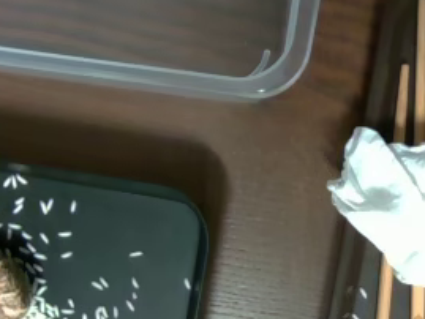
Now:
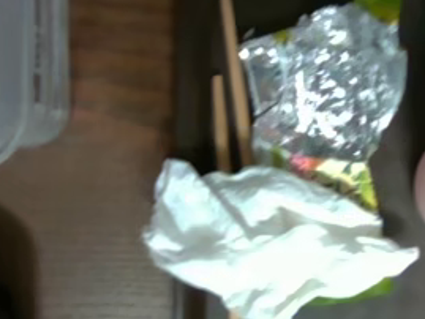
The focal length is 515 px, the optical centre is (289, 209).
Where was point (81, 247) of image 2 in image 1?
[266, 193]
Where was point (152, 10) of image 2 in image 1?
[358, 5]
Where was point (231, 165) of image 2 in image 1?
[406, 141]
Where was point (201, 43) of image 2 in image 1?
[395, 36]
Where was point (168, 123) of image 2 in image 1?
[357, 101]
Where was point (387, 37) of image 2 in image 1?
out of view
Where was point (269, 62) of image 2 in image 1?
out of view
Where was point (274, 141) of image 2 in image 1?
out of view
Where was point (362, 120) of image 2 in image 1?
out of view
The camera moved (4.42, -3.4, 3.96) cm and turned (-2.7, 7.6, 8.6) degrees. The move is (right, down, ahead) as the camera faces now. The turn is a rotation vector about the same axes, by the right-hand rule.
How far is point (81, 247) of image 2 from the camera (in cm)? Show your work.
Match in image 1: (266, 193)
Lens distortion: small
With the camera's turn undone = (266, 193) rotated by (2.7, -7.6, -8.6) degrees = (193, 177)
Shift in x = 193 - 81 = 112 px
Pixels from centre = 193 - 289 = -96 px
Depth = (focal length * move right - pixels from centre * move ahead) / shift = (515 * 4.42 - (-96) * 3.96) / 112 = (2276.3 - (-380.16)) / 112 = 2656.46 / 112 = 23.7 cm
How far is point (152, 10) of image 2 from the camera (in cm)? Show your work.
Match in image 1: (358, 5)
Lens distortion: small
With the camera's turn undone = (358, 5) rotated by (2.7, -7.6, -8.6) degrees = (257, -26)
Shift in x = 257 - 152 = 105 px
Pixels from centre = 257 - 289 = -32 px
Depth = (focal length * move right - pixels from centre * move ahead) / shift = (515 * 4.42 - (-32) * 3.96) / 105 = (2276.3 - (-126.72)) / 105 = 2403.02 / 105 = 22.9 cm
